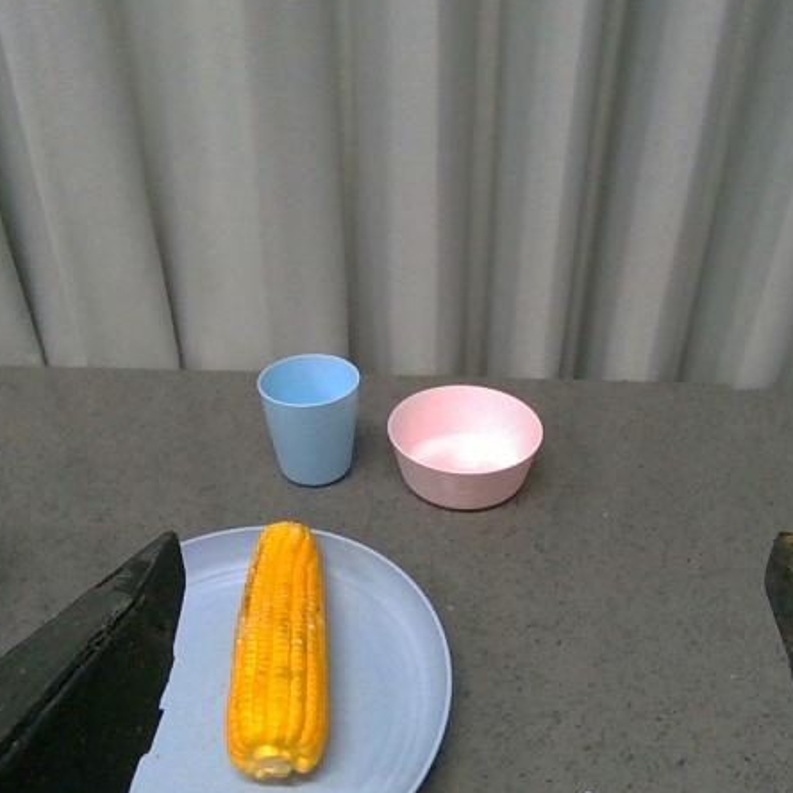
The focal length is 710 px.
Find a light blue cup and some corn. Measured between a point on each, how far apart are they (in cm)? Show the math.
Light blue cup: at (317, 443), depth ≈ 53.6 cm
Corn: at (277, 699), depth ≈ 34.0 cm
Gap across the image ≈ 10.8 cm
Depth gap = 53.6 - 34.0 = 19.6 cm
Total distance = √(gap across the image² + depth gap²) = √(10.8² + 19.6²) = 22.4 cm
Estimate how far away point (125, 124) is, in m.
0.609
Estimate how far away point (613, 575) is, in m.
0.476
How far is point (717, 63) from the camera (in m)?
0.572
